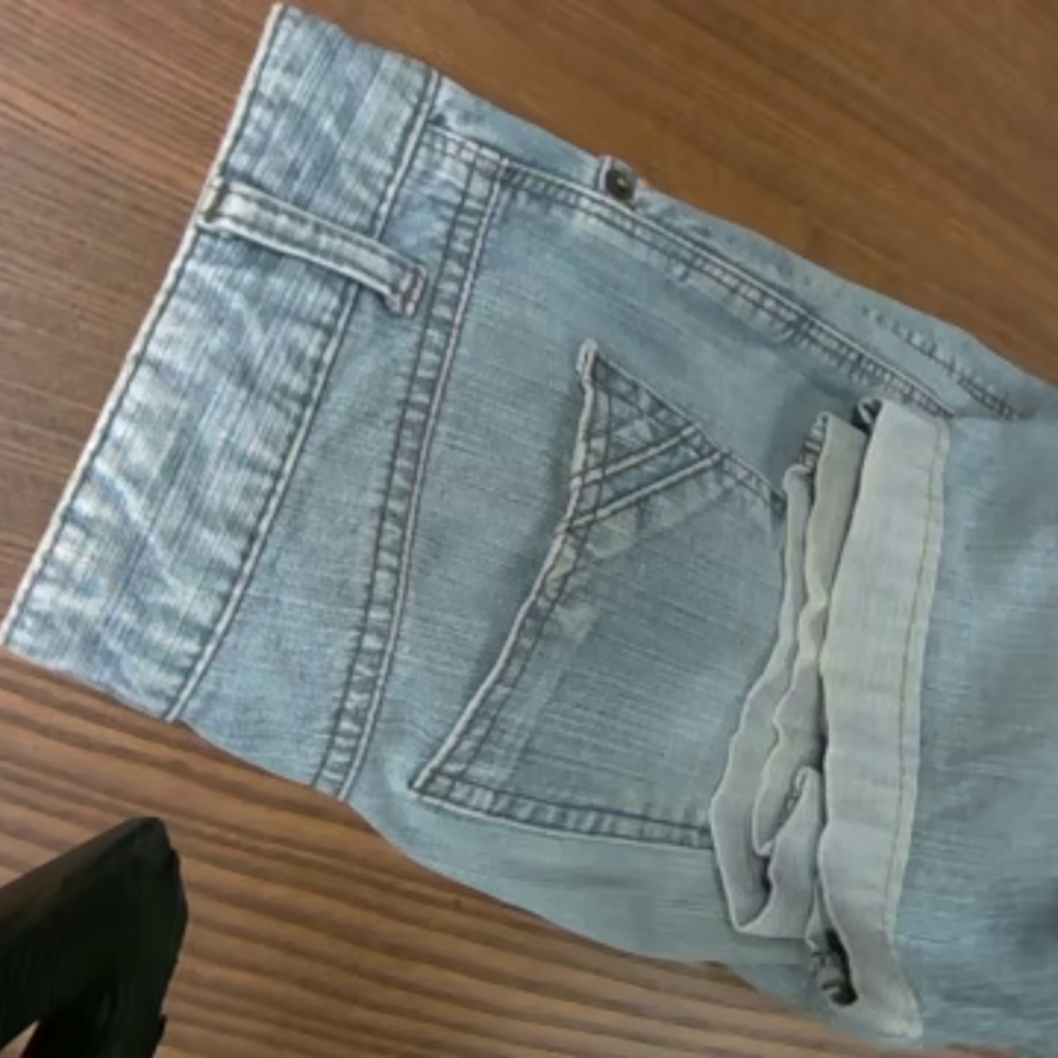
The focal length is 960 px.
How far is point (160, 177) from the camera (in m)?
0.252
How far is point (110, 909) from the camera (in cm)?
8.3
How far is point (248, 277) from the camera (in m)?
0.261
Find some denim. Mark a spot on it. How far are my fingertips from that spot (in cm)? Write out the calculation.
Where the fingertips would meet: pixel (634, 869), depth ≈ 9.5 cm
Denim: pixel (577, 530), depth ≈ 29.1 cm
Forward = object depth - fingertip depth = 29.1 - 9.5 = 19.6 cm
Right of the fingertips ≈ -1.9 cm
Down from the fingertips ≈ -3.4 cm
Total distance = sqrt(forward^2 + right^2 + down^2) = sqrt(19.6^2 + (-1.9)^2 + (-3.4)^2) = 20.0 cm
